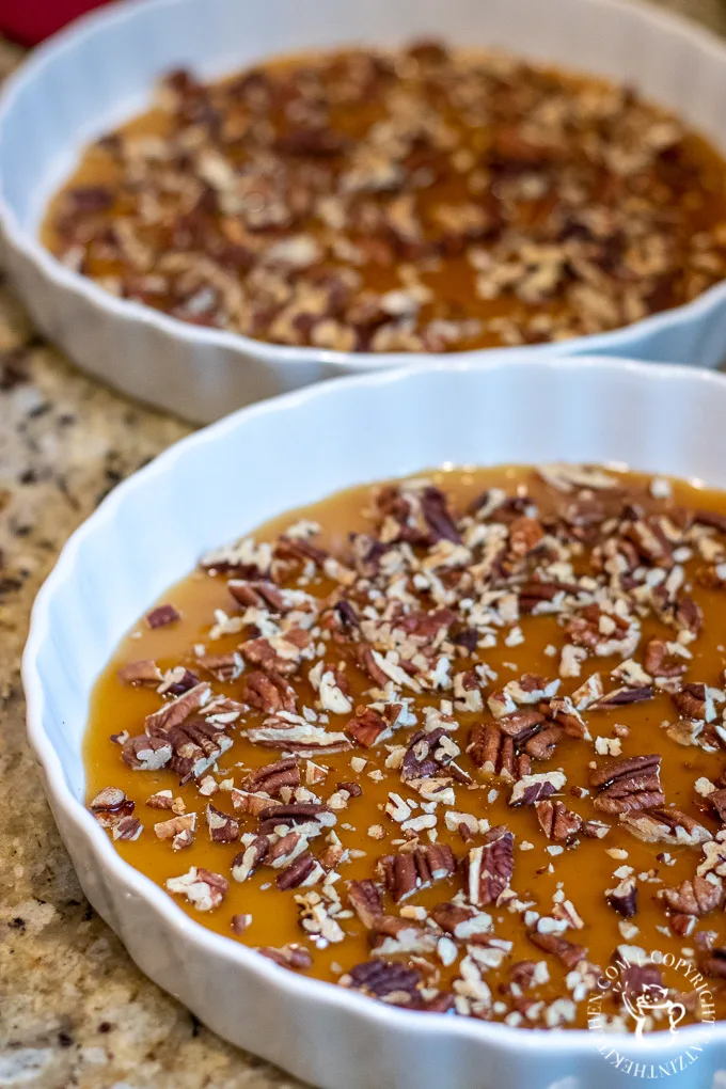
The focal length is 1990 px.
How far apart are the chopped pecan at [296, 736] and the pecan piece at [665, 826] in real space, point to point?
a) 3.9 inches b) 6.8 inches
a

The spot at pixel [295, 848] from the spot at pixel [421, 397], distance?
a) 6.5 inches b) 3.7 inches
a

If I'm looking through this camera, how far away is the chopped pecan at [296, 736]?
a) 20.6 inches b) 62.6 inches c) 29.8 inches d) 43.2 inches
a

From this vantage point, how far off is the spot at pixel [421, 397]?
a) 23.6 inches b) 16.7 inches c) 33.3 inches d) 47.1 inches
a

